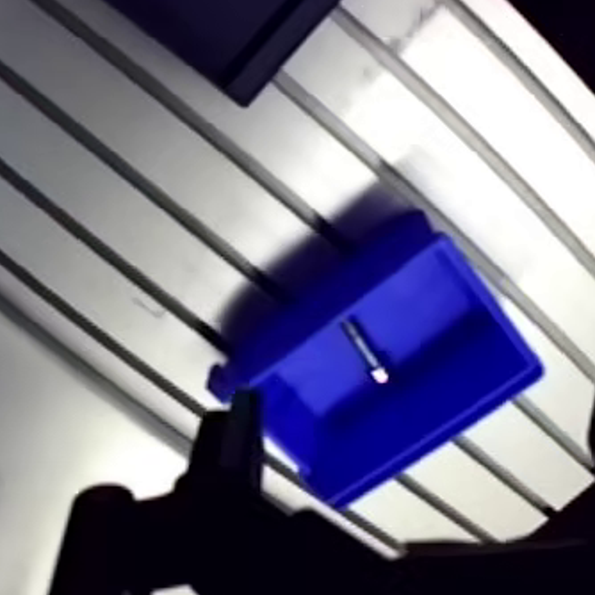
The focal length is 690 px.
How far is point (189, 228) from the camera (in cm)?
41.0
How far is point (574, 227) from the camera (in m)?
0.404
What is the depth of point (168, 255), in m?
0.413
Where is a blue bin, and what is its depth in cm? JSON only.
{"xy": [357, 426], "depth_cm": 43.9}
